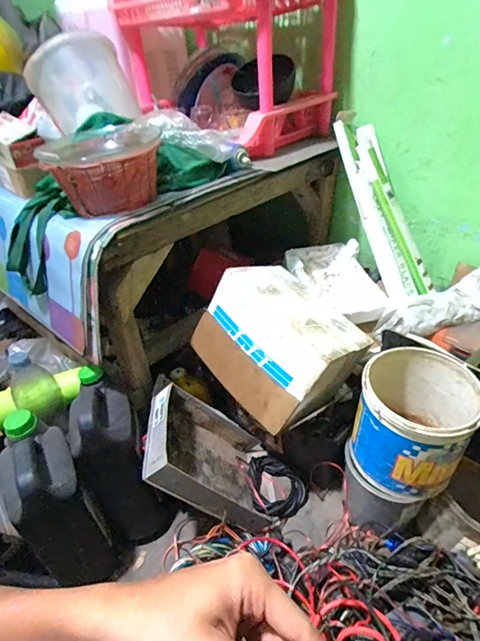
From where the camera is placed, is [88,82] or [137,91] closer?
[88,82]

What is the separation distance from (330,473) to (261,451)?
183 millimetres

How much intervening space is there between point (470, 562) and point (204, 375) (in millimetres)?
602

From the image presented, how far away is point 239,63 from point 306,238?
19.25 inches

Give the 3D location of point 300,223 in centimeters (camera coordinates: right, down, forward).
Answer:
(17.6, -28.3, 113.6)

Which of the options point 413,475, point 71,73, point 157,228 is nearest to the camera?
point 413,475

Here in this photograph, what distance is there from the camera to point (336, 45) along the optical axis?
893mm

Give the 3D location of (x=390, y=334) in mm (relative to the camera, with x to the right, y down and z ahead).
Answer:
(293, 27, 758)

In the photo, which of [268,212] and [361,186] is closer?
[361,186]

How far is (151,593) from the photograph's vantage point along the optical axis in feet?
0.77

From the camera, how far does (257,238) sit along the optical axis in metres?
1.14

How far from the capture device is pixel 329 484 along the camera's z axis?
2.731 ft

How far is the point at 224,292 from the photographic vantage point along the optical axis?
747 mm

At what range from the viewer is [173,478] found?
673 millimetres

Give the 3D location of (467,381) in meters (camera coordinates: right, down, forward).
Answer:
(0.380, 0.101, 0.649)

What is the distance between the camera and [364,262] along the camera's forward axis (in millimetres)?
1105

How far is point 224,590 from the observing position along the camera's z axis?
22.2 cm

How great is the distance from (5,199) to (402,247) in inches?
34.72

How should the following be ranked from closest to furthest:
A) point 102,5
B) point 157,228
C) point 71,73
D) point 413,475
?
point 413,475
point 157,228
point 71,73
point 102,5

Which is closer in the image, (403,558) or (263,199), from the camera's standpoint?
(403,558)

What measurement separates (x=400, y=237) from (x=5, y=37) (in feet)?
3.42

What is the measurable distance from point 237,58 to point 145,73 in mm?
240

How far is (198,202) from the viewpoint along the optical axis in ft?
2.40
